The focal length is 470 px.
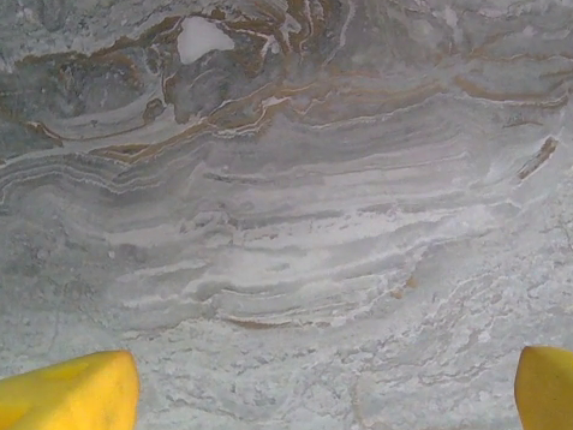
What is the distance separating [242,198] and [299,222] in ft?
0.080

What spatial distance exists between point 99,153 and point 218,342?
8.5cm

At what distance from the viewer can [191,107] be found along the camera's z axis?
18.5 centimetres

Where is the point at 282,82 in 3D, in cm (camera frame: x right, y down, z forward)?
(-0.1, -5.3, 18.8)

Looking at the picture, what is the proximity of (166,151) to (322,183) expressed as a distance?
62 mm

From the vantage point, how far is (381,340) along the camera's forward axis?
18.7 centimetres

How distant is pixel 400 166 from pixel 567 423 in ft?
0.421

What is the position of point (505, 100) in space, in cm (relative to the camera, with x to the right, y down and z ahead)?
(9.4, -4.9, 19.4)

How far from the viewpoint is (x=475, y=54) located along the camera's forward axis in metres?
0.194

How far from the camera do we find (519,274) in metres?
0.192

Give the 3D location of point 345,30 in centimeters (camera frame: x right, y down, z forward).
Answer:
(2.4, -7.6, 19.0)

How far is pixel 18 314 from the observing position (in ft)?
0.583

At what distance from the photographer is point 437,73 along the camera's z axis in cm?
19.3

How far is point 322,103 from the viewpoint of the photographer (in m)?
0.189

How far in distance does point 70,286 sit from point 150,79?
8.3 cm

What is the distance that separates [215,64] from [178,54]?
0.048ft

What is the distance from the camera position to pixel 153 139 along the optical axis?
183 millimetres

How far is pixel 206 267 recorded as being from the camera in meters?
0.183
